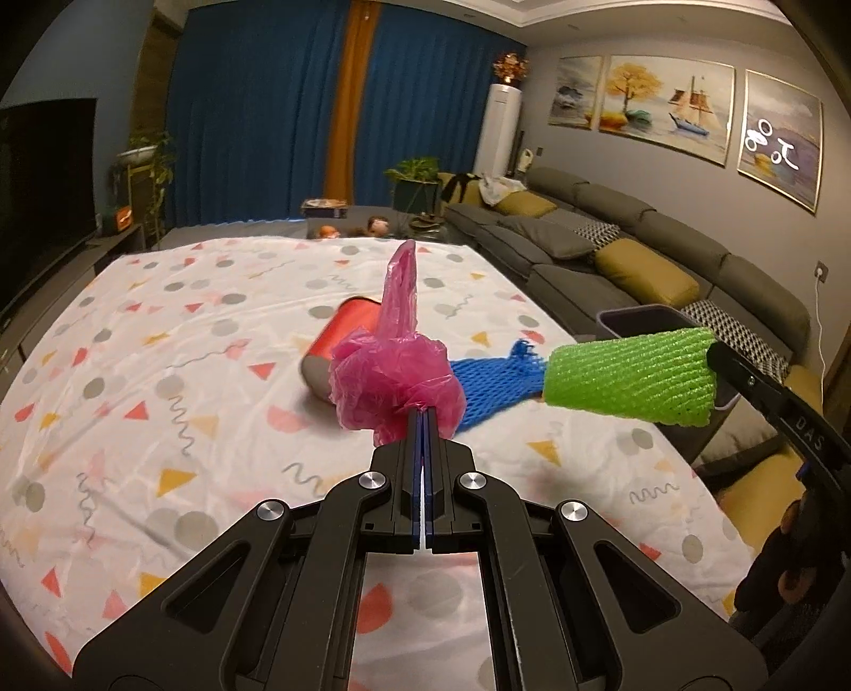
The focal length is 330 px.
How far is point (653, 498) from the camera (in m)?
0.211
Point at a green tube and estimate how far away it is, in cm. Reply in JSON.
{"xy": [633, 375], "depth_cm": 16.2}
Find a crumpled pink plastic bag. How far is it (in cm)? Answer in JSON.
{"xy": [391, 380], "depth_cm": 11.9}
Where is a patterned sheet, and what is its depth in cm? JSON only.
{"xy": [160, 330], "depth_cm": 28.7}
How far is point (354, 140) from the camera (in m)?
2.669
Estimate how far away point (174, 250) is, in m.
0.475
